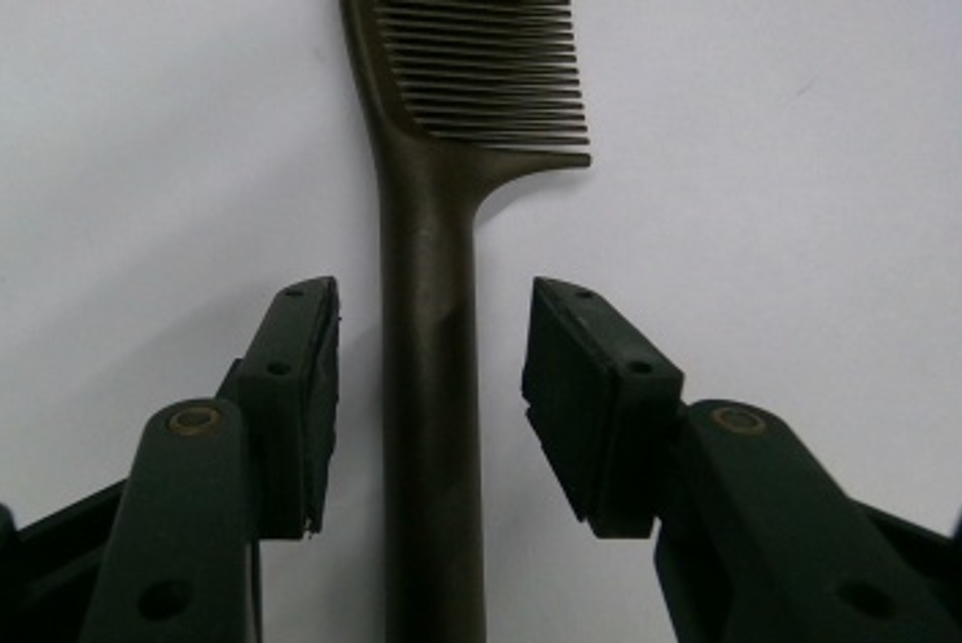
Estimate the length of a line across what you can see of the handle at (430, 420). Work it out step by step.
Actual size ≈ 1.8 cm
Edges: (383, 422), (476, 420)
Size in pixels = √((476 - 383)² + (422 - 420)²) = 93 px
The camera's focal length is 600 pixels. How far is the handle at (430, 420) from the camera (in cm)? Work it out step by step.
Depth = focal length × actual size / size in pixels = 600 × 1.8 / 93 = 11.6 cm
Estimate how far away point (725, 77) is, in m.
0.13
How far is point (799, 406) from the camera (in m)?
0.13
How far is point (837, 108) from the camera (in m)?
0.14
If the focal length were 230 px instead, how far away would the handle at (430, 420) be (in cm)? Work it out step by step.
Depth = focal length × actual size / size in pixels = 230 × 1.8 / 93 = 4.5 cm
